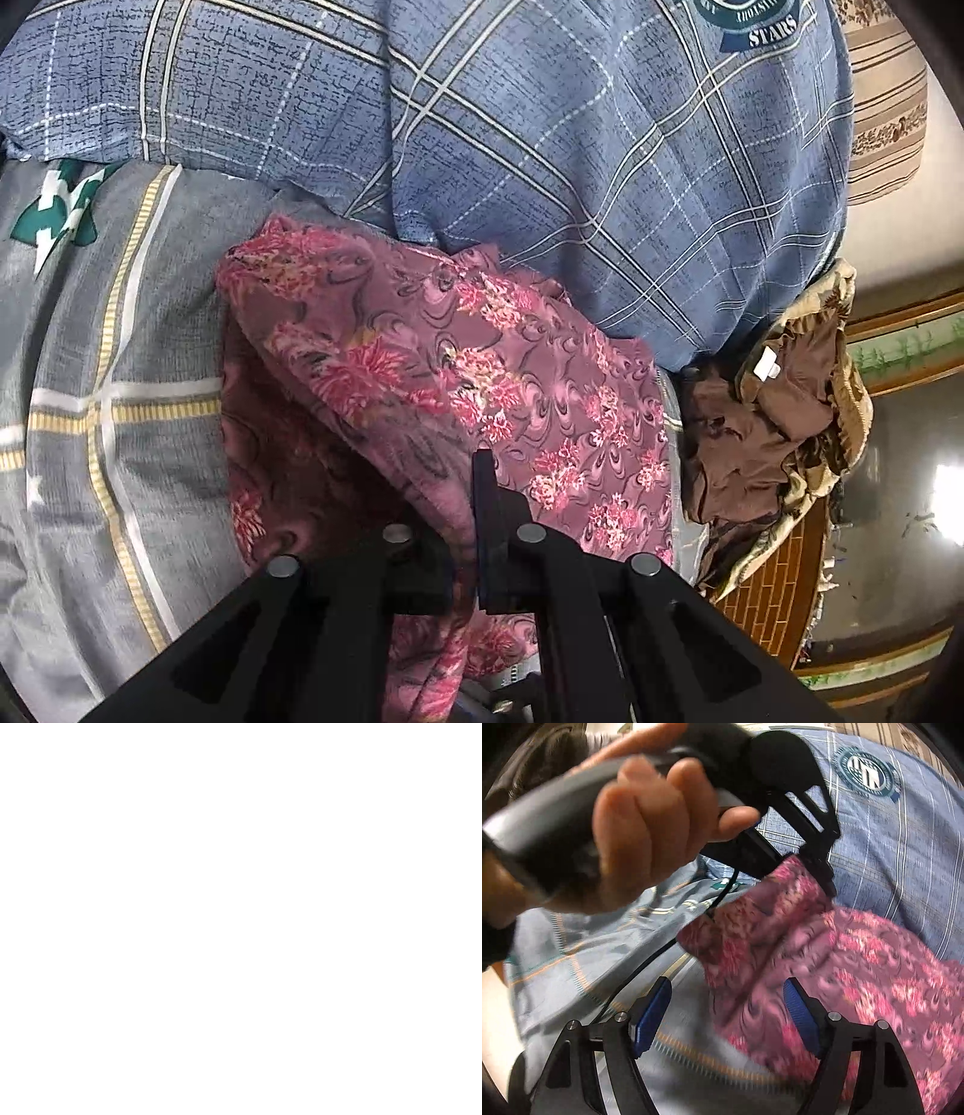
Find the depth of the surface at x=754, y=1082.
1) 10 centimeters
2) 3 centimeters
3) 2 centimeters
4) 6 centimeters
1
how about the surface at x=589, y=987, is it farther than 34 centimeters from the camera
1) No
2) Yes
1
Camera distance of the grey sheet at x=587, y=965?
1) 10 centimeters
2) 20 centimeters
2
